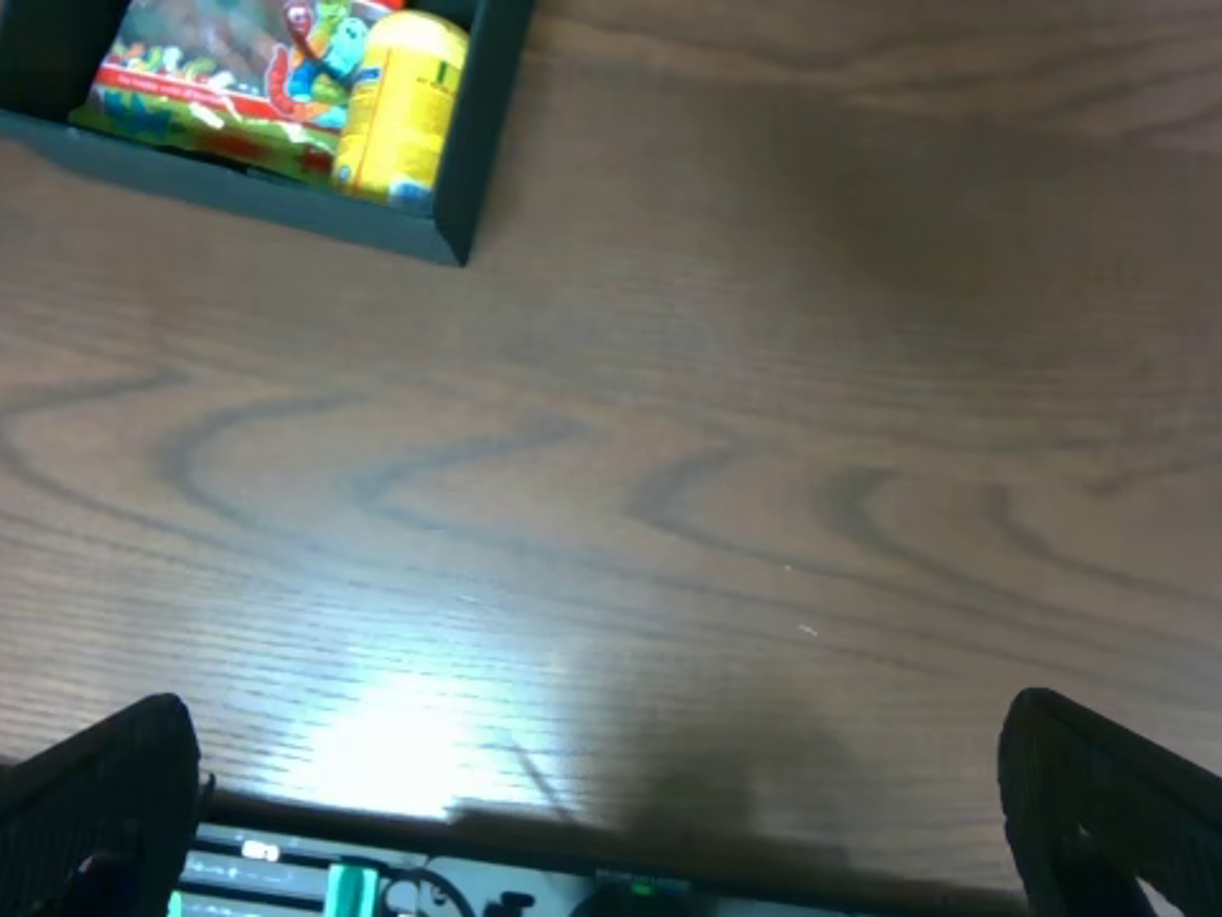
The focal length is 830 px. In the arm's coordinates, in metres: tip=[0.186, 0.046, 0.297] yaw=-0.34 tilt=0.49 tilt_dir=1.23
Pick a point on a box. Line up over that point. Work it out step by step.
Box: pixel (52, 36)
Going straight down, the gripper lands at: (587, 564)
Offset right in the picture ≈ -0.248 m
Offset up in the picture ≈ 0.242 m
Picture right, in the arm's axes = (cos(yaw), sin(yaw)) = (cos(-0.34), sin(-0.34)) = (0.943, -0.333)
Picture up, in the arm's axes = (-sin(yaw), cos(yaw)) = (0.333, 0.943)
Move = offset right · picture right + offset up · picture up = -0.248 · (0.943, -0.333) + 0.242 · (0.333, 0.943) = (-0.153, 0.311) m
Target = tip + move = (0.186, 0.046) + (-0.153, 0.311) = (0.033, 0.357) m
Length of the move = √((-0.153)² + 0.311²) = 0.347 m
Lined up already (within 0.02 m)? 0.347 ≥ 0.02, so no
